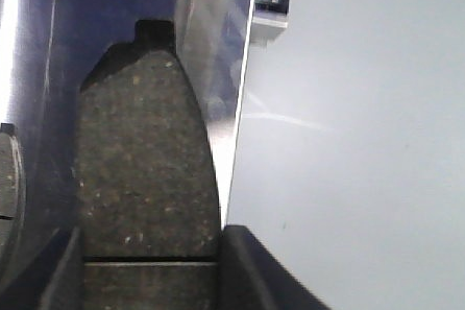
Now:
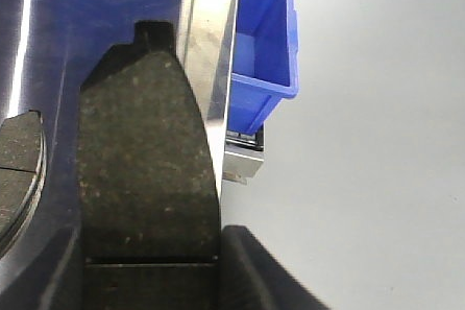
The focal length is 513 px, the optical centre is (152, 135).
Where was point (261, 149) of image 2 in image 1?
[285, 10]
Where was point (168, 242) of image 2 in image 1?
moved
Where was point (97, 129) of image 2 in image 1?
moved
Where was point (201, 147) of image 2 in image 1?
moved
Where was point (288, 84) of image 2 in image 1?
out of view
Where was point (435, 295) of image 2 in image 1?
[448, 154]
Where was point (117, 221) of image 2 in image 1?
moved
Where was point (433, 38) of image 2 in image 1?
out of view
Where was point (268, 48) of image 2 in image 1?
out of view
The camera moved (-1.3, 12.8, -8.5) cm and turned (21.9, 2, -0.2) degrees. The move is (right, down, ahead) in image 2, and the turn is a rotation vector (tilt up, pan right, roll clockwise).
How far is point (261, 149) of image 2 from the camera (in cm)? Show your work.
In image 1: (285, 10)
Lens distortion: small
Without the rotation = (285, 10) rotated by (-21.9, -2, 0.2) degrees = (264, 210)
Disparity in y = 210 - 149 = 61 px
Pixels from centre = 210 - 135 = 75 px
Depth = (focal length * move down - pixels from centre * move ahead) / disparity = (513 * 12.8 - 75 * (-8.5)) / 61 = (6566.4 - (-637.5)) / 61 = 7203.9 / 61 = 118.1 cm
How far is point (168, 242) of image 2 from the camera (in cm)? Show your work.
In image 1: it moved, so can't triangulate
Depth by eye ≈ 11.8 cm
